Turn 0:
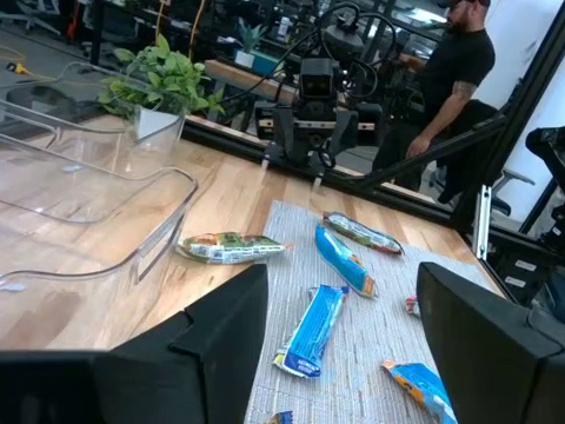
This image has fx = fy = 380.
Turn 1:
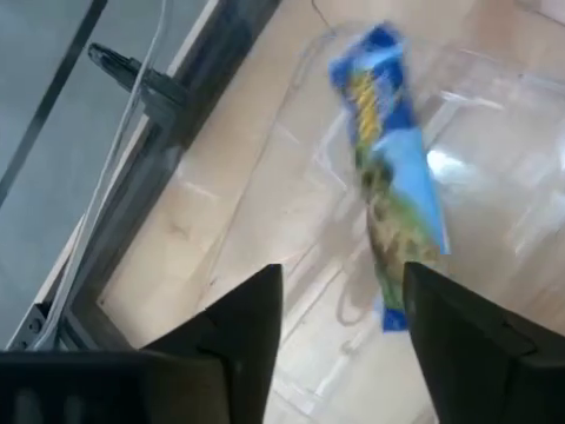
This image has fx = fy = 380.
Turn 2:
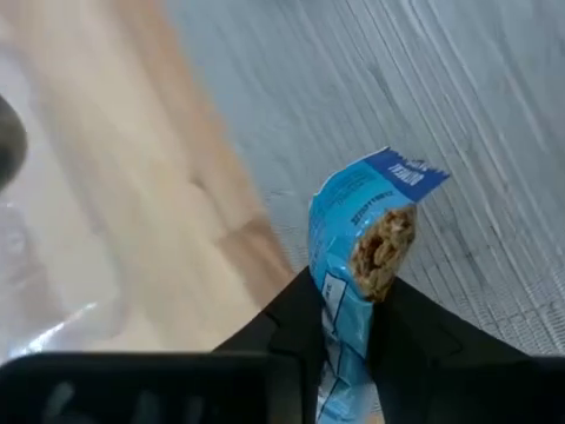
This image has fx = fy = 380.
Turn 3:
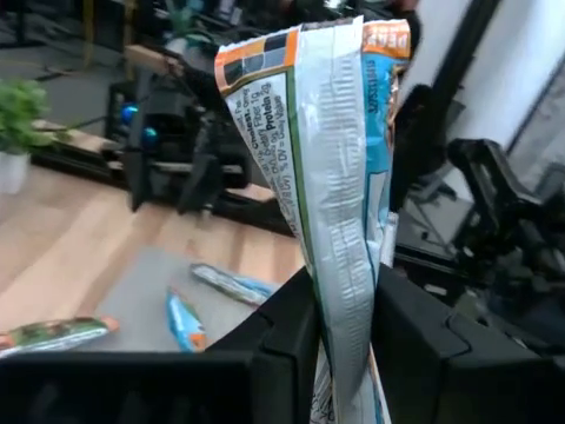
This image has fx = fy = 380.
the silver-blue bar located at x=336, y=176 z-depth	80mm
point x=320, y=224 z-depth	82mm
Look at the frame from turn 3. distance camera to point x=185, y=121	481mm
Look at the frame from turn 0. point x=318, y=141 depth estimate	568mm
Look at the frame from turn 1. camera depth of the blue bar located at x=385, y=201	165mm
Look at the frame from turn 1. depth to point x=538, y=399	50mm
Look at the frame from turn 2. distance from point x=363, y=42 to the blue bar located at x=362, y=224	80mm
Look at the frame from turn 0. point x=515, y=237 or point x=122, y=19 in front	point x=515, y=237
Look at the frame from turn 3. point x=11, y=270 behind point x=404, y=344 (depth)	382mm
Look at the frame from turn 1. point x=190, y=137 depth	235mm
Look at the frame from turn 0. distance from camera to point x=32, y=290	301mm
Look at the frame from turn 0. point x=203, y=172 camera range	621mm
